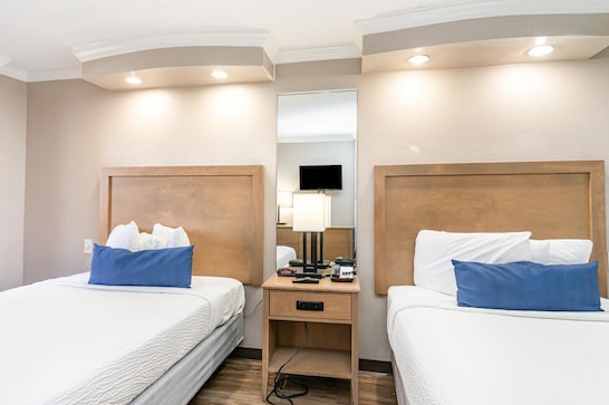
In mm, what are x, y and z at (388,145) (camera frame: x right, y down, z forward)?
(622, -422, 2625)

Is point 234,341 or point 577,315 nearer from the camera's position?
point 577,315

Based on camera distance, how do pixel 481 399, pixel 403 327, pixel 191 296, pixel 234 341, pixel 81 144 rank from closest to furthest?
pixel 481 399 → pixel 403 327 → pixel 191 296 → pixel 234 341 → pixel 81 144

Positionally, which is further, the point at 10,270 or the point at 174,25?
the point at 10,270

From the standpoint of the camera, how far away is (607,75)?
7.91ft

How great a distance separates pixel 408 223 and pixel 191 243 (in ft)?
5.57

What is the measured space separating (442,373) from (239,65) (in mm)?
2232

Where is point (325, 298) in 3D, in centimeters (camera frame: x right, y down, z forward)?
(13, 60, 218)

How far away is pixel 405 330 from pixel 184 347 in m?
1.11

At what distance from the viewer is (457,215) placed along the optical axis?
2495 millimetres

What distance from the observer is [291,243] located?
273 centimetres

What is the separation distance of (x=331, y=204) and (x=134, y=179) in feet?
5.55

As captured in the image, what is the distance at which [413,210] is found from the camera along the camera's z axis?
2550mm

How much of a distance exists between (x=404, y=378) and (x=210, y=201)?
1.90m

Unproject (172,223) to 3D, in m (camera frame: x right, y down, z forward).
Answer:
(-1.09, 0.18, 2.84)

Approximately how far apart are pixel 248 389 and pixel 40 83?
324cm

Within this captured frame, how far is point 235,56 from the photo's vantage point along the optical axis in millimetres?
2490

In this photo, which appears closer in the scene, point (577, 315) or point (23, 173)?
point (577, 315)

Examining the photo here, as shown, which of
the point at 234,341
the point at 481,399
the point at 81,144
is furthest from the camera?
the point at 81,144

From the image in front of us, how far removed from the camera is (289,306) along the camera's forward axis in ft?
7.26

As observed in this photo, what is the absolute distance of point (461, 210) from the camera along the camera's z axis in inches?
98.1

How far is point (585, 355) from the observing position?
1275 millimetres

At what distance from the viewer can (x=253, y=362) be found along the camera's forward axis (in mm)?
2701
